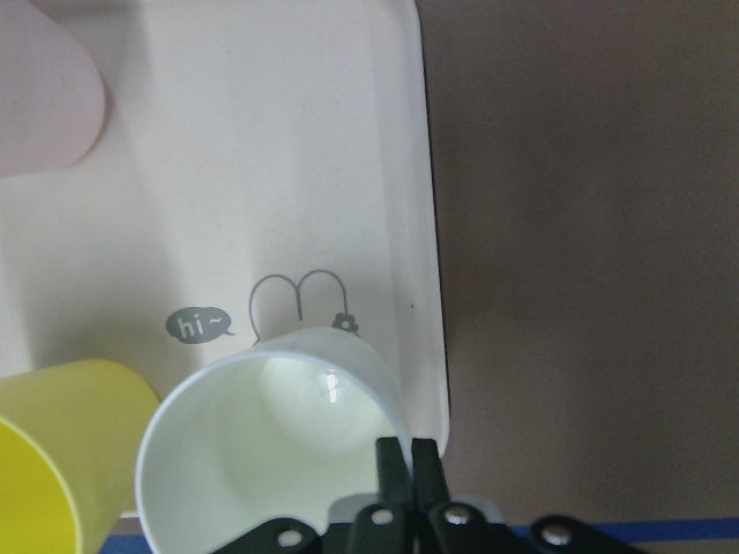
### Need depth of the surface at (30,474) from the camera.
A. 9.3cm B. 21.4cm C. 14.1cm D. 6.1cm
B

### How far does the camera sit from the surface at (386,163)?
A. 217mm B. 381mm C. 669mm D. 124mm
A

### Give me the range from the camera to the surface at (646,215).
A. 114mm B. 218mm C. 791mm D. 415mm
B

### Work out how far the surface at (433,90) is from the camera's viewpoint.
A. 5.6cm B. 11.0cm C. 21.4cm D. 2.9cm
C

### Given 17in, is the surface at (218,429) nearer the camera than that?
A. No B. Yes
B

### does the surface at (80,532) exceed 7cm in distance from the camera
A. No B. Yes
B

